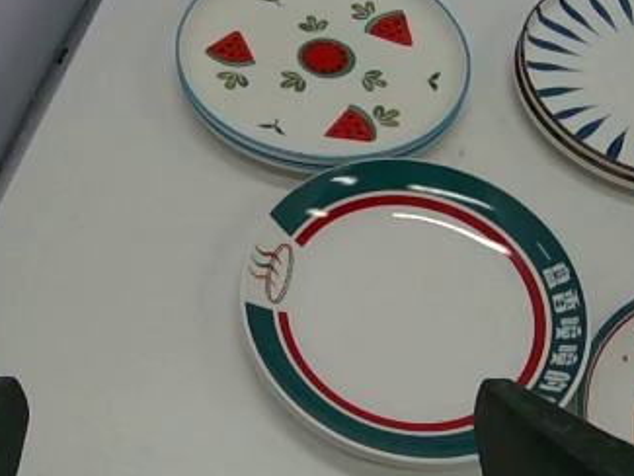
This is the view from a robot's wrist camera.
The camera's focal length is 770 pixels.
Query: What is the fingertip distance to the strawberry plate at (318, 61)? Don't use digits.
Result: forty-three centimetres
